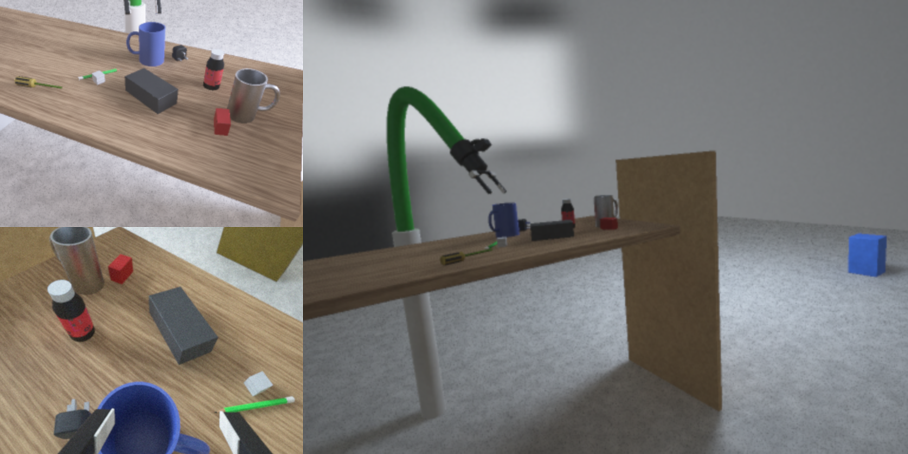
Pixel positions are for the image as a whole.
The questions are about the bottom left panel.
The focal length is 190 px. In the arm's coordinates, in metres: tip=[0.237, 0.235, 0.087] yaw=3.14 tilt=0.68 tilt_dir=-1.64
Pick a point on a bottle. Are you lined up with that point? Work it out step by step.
Bottle: at (71, 311)
Where the gripper would land, going straight down: (160, 441)
Offset right in the picture ≈ -0.133 m
Offset up in the picture ≈ 0.155 m
Picture right, in the arm's axes = (cos(yaw), sin(yaw)) = (cos(3.14), sin(3.14)) = (-1.000, 0.002)
Picture up, in the arm's axes = (-sin(yaw), cos(yaw)) = (-0.002, -1.000)
Move = offset right * picture right + offset up * picture up = -0.133 * (-1.000, 0.002) + 0.155 * (-0.002, -1.000) = (0.133, -0.155) m
New position = tip + move = (0.237, 0.235) + (0.133, -0.155) = (0.370, 0.080) m
Distance to move = sqrt(0.133^2 + (-0.155)^2) = 0.204 m
Lined up (within 0.02 m)? 0.204 >= 0.02, so no
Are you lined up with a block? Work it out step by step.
Block: at (257, 383)
Where the gripper would land, going straight down: (160, 441)
Offset right in the picture ≈ 0.138 m
Offset up in the picture ≈ 0.077 m
Picture right, in the arm's axes = (cos(yaw), sin(yaw)) = (cos(3.14), sin(3.14)) = (-1.000, 0.002)
Picture up, in the arm's axes = (-sin(yaw), cos(yaw)) = (-0.002, -1.000)
Move = offset right * picture right + offset up * picture up = 0.138 * (-1.000, 0.002) + 0.077 * (-0.002, -1.000) = (-0.138, -0.077) m
New position = tip + move = (0.237, 0.235) + (-0.138, -0.077) = (0.099, 0.158) m
Distance to move = sqrt((-0.138)^2 + (-0.077)^2) = 0.158 m
Lined up (within 0.02 m)? 0.158 >= 0.02, so no
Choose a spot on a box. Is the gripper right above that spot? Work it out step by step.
Box: at (181, 325)
Where the gripper would land, going straight down: (160, 441)
Offset right in the picture ≈ 0.027 m
Offset up in the picture ≈ 0.161 m
Picture right, in the arm's axes = (cos(yaw), sin(yaw)) = (cos(3.14), sin(3.14)) = (-1.000, 0.002)
Picture up, in the arm's axes = (-sin(yaw), cos(yaw)) = (-0.002, -1.000)
Move = offset right * picture right + offset up * picture up = 0.027 * (-1.000, 0.002) + 0.161 * (-0.002, -1.000) = (-0.027, -0.161) m
New position = tip + move = (0.237, 0.235) + (-0.027, -0.161) = (0.210, 0.074) m
Distance to move = sqrt((-0.027)^2 + (-0.161)^2) = 0.163 m
Lined up (within 0.02 m)? 0.163 >= 0.02, so no
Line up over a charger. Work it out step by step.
Charger: at (71, 419)
Where the gripper would land, going straight down: (160, 441)
Offset right in the picture ≈ -0.106 m
Offset up in the picture ≈ 0.016 m
Picture right, in the arm's axes = (cos(yaw), sin(yaw)) = (cos(3.14), sin(3.14)) = (-1.000, 0.002)
Picture up, in the arm's axes = (-sin(yaw), cos(yaw)) = (-0.002, -1.000)
Move = offset right * picture right + offset up * picture up = -0.106 * (-1.000, 0.002) + 0.016 * (-0.002, -1.000) = (0.106, -0.016) m
New position = tip + move = (0.237, 0.235) + (0.106, -0.016) = (0.343, 0.219) m
Distance to move = sqrt(0.106^2 + (-0.016)^2) = 0.107 m
Lined up to begin with (within 0.02 m)? 0.107 >= 0.02, so no
